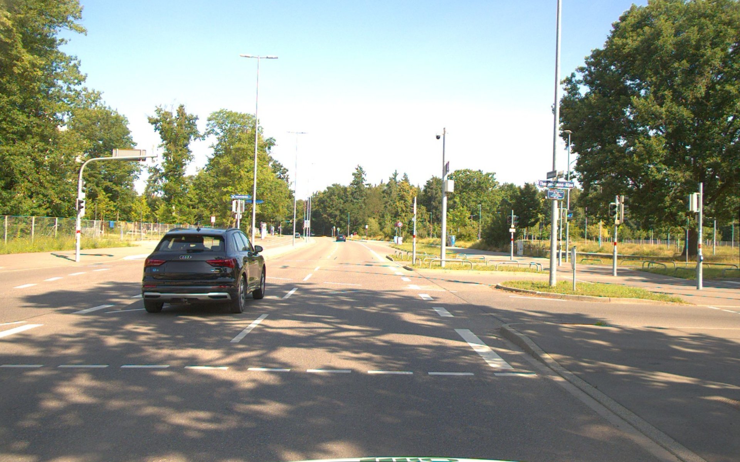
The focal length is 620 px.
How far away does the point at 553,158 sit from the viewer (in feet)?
61.1

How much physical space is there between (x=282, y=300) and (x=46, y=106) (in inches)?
1616

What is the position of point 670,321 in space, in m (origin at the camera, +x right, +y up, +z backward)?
(5.76, -1.76, -12.16)

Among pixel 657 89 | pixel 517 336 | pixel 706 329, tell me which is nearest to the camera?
pixel 517 336

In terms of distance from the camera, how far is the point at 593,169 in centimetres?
4711

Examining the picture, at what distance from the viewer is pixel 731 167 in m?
41.2

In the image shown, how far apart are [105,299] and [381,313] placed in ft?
21.5

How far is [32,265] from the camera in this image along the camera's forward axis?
1120 inches

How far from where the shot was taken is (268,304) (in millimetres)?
13142

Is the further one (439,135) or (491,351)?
(439,135)

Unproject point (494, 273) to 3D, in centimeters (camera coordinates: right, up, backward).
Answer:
(503, -186, -2645)

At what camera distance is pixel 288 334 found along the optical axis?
938 cm

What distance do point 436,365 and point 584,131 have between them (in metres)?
46.3

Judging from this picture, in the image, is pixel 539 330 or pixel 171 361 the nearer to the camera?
pixel 171 361

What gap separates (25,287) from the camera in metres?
17.6

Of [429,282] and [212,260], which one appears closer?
[212,260]

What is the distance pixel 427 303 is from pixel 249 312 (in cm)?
409

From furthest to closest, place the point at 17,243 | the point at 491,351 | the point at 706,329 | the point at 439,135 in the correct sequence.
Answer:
the point at 17,243
the point at 439,135
the point at 706,329
the point at 491,351

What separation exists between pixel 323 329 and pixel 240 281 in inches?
99.8

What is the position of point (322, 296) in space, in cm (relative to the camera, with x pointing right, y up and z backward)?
(-133, -161, -1524)

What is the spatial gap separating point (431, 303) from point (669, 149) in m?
44.1

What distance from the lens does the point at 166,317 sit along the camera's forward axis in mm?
11050

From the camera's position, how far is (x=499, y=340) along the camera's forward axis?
30.2 feet
